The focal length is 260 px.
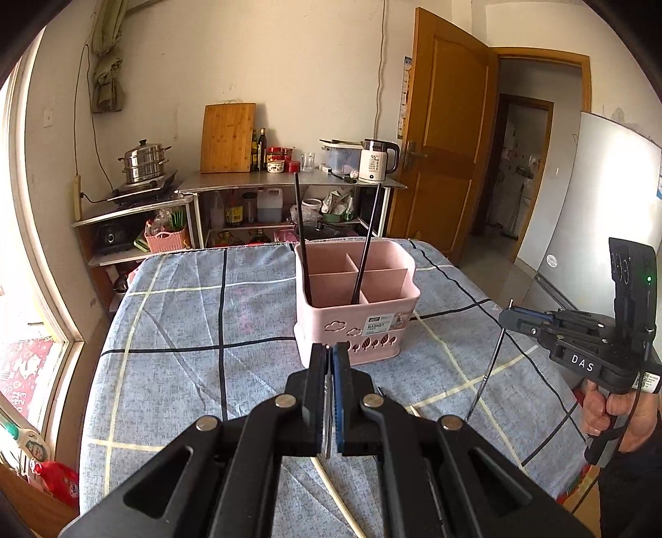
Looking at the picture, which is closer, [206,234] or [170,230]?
[170,230]

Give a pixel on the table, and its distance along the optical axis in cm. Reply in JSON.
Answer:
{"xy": [174, 315], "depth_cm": 38.0}

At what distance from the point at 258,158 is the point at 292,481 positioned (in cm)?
156.4

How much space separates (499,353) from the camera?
14.29 inches

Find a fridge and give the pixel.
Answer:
(600, 199)

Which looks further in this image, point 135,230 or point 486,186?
point 486,186

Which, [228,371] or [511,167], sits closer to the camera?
[228,371]

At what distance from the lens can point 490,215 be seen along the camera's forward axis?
9.825 ft

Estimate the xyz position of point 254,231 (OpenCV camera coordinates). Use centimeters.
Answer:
(-47.3, -34.6, 159.4)

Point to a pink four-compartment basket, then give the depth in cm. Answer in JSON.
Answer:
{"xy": [389, 327], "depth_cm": 32.4}

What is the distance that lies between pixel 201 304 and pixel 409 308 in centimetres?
34.1

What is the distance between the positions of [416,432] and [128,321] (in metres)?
0.47

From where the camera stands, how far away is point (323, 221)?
1595 mm

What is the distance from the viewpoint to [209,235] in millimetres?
1400

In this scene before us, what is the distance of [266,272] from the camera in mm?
507

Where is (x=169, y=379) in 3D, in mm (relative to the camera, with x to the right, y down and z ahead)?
(-213, 128, 279)

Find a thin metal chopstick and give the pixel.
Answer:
(328, 422)

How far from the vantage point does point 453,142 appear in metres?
1.34

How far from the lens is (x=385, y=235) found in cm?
162.3

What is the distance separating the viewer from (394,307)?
0.989 feet

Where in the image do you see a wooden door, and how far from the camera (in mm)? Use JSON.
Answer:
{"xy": [447, 137], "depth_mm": 1308}

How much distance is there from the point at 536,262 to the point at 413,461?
3.16 m

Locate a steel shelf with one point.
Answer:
(290, 182)
